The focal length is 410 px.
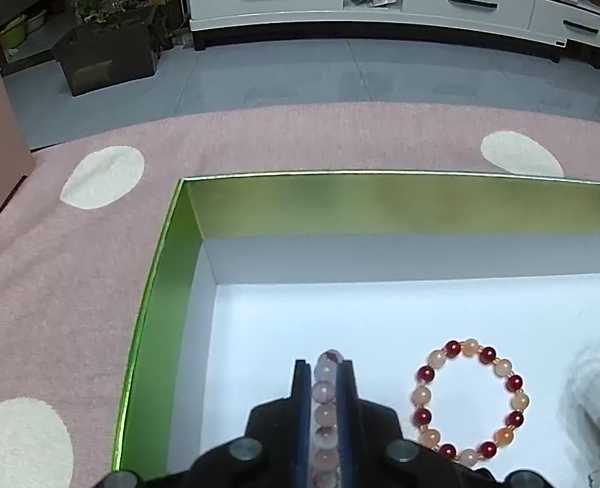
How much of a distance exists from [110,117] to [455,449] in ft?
4.528

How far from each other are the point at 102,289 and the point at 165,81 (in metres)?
1.353

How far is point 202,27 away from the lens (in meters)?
1.418

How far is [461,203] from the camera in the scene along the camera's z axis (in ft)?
0.535

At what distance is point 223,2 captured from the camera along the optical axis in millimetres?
1347

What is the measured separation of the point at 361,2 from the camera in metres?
1.423

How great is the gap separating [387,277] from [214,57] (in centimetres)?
151.7

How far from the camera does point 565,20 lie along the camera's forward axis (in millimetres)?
1349

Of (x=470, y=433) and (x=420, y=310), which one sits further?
(x=420, y=310)

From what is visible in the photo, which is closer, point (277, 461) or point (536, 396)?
point (277, 461)

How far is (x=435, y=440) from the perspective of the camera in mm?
148

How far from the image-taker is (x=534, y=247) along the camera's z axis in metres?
0.183

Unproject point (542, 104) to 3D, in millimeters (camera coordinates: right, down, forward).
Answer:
(896, -540, 1252)

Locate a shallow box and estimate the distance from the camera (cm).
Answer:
[163,273], 13.3 cm

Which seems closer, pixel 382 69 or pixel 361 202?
pixel 361 202

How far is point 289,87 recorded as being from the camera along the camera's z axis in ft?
4.167

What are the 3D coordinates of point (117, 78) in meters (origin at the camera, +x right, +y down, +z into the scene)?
(-0.708, -0.647, 1.363)

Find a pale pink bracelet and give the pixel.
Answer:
(324, 431)

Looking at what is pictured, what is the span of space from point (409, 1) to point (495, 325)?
1596 mm
